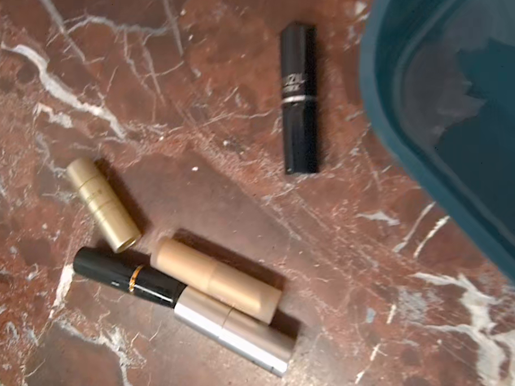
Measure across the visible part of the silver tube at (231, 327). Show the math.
Actual size ≈ 7.4 cm
Edges: (178, 299), (289, 359)
Size in the image = sqrt((289 - 178)^2 + (359 - 299)^2) = 126 px
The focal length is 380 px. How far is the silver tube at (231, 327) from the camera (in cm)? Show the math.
Depth = focal length * actual size / size in the image = 380 * 7.4 / 126 = 22.3 cm
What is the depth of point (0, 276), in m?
0.311
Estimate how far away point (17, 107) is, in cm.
29.1
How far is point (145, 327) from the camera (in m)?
0.271
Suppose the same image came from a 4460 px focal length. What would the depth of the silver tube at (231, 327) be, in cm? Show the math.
Depth = focal length * actual size / size in the image = 4460 * 7.4 / 126 = 261.9 cm
